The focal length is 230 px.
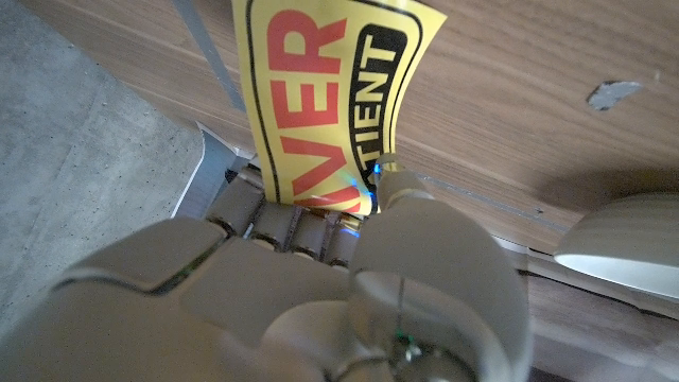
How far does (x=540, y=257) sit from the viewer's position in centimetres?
52.6

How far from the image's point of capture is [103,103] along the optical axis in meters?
0.371

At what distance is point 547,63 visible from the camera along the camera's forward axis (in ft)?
0.394

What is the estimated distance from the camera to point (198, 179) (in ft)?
1.474

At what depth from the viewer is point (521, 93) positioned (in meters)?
0.144

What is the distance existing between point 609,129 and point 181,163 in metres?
0.758

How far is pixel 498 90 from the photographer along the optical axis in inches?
5.79

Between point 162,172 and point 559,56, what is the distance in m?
0.691

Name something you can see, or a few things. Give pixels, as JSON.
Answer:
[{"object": "small bumper sticker", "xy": [323, 86]}]

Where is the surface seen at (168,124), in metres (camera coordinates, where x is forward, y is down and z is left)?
(0.535, -0.152, 0.379)

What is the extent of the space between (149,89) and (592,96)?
511 millimetres

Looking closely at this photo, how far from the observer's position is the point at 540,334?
1.518 feet

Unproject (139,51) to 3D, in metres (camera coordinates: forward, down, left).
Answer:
(0.258, -0.147, 0.215)

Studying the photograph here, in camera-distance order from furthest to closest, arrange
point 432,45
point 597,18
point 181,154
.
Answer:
1. point 181,154
2. point 432,45
3. point 597,18

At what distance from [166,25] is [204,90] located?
10.8cm

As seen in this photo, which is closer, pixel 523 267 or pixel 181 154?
pixel 523 267

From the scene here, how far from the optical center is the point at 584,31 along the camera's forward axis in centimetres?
10.2

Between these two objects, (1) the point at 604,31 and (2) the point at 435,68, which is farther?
(2) the point at 435,68
